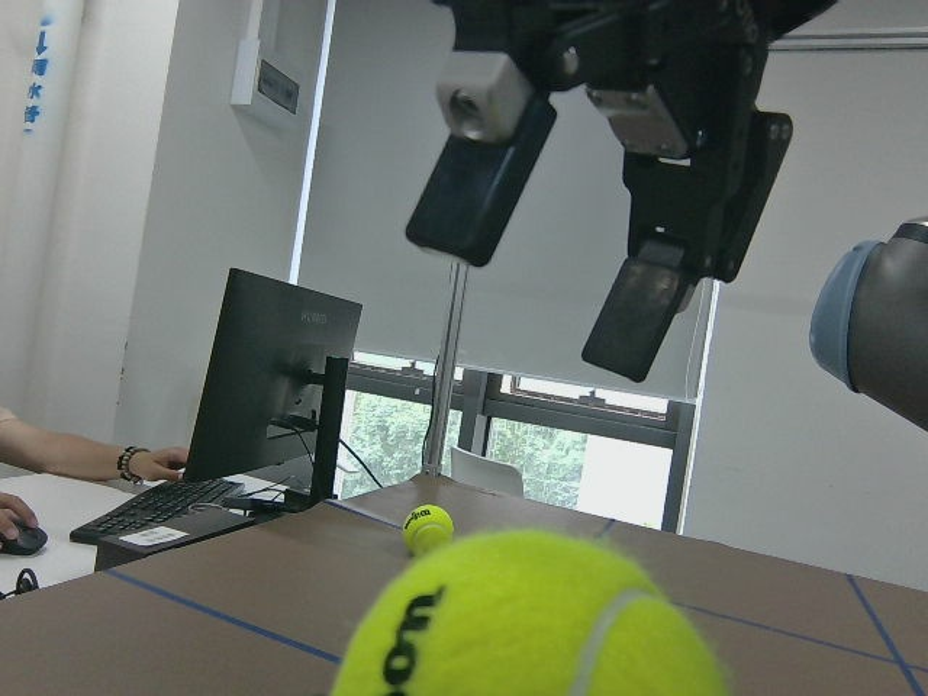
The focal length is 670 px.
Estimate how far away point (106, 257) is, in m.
2.072
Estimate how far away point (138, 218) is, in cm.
205.3
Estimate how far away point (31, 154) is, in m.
2.051
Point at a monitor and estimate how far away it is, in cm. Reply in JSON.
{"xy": [284, 337], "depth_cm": 113.4}
